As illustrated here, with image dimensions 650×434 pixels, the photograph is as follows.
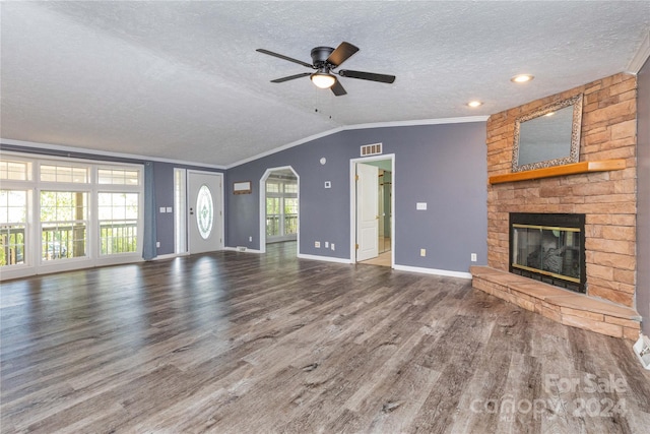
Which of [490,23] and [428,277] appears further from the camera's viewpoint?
[428,277]

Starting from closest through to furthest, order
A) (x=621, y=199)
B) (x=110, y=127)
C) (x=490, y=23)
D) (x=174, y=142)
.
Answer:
(x=490, y=23), (x=621, y=199), (x=110, y=127), (x=174, y=142)

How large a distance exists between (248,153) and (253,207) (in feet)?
4.46

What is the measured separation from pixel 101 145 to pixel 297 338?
5.53 m

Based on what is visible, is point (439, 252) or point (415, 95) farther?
point (439, 252)

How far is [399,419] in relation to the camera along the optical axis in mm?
1718

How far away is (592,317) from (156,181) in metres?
7.71

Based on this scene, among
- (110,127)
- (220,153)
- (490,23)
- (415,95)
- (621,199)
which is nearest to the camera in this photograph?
(490,23)

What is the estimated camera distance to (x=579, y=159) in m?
3.44

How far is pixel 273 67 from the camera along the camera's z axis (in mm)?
3434

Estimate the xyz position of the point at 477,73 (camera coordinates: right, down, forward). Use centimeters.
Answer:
(165, -154, 335)

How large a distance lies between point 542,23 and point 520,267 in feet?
9.88

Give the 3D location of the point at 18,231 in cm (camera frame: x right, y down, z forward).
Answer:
(-521, 24, 530)

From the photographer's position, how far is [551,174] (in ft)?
11.7

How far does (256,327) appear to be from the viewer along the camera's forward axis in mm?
3008

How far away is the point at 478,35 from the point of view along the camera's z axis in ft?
8.47

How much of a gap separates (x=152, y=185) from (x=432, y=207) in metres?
5.84

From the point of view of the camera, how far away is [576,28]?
2439 millimetres

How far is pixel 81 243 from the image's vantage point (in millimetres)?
6070

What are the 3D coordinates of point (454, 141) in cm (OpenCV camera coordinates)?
(210, -122, 505)

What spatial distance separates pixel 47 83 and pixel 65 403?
3.49 meters

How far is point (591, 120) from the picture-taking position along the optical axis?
3.35 meters

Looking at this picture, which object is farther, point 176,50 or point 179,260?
point 179,260
